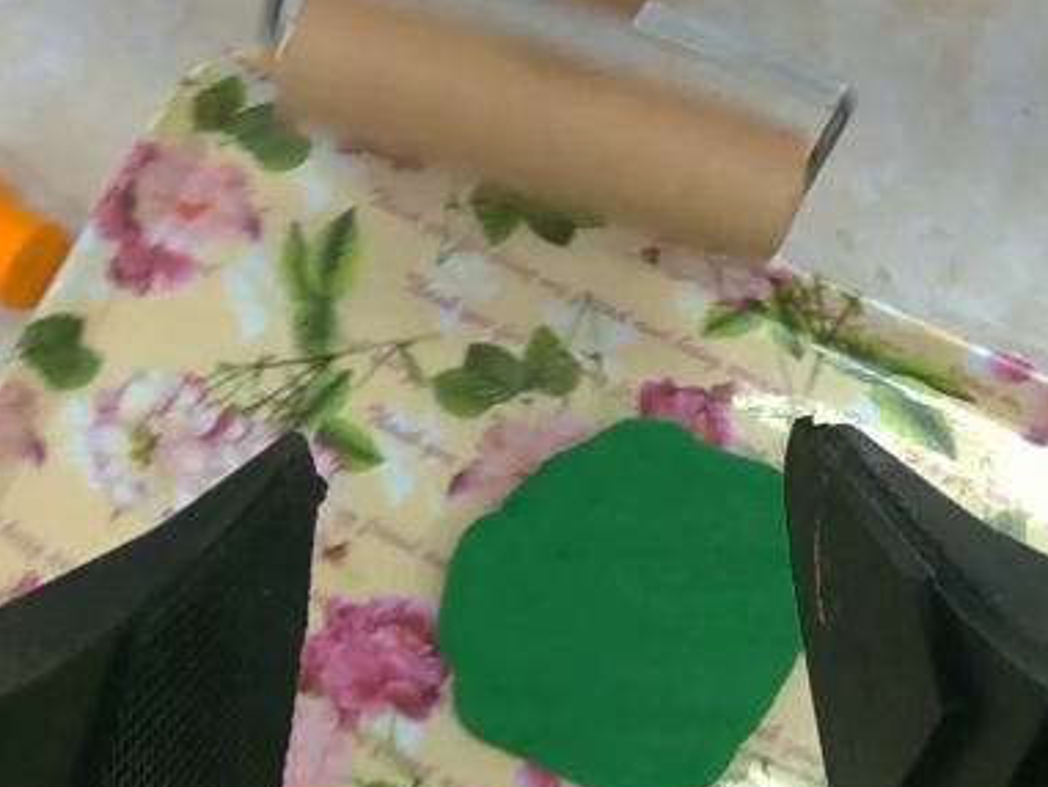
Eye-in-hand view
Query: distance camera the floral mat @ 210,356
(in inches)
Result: 12.1 in
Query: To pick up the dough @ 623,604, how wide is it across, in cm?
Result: 8.3 cm
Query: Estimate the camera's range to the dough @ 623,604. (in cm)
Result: 28.1 cm
